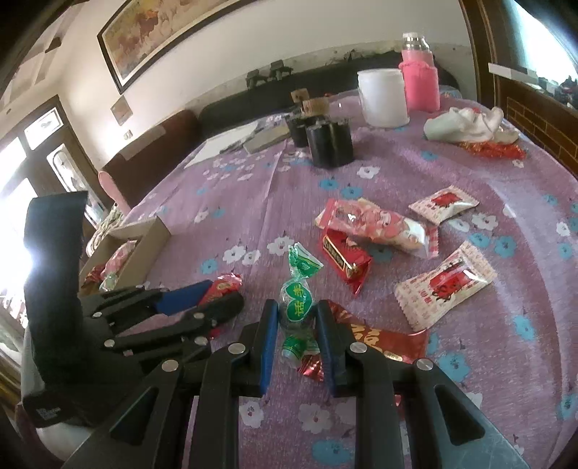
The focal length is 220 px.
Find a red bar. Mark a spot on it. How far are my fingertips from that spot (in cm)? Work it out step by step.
Where the fingertips would meet: pixel (296, 309), depth ≈ 12.9 cm
Red bar: pixel (345, 256), depth ≈ 14.7 cm
Ahead = object depth - fingertip depth = 14.7 - 12.9 = 1.8 cm
Right of the fingertips ≈ 3.3 cm
Down from the fingertips ≈ -3.1 cm
Straight-line distance = √(ahead² + right² + down²) = √(1.8² + 3.3² + (-3.1)²) = 4.9 cm
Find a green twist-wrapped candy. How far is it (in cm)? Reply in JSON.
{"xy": [296, 299], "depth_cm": 11.7}
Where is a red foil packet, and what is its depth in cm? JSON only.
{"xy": [379, 337], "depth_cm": 10.6}
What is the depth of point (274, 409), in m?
0.110
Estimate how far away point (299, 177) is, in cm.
27.3
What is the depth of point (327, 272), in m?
0.169
